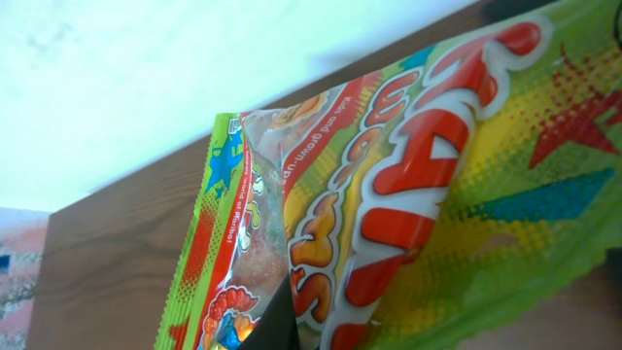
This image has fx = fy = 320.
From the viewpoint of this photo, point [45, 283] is 52 centimeters away.
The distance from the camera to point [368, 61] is 25 centimeters.
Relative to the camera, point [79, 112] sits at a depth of 32 centimeters.
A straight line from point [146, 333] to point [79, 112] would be 24 centimeters long.
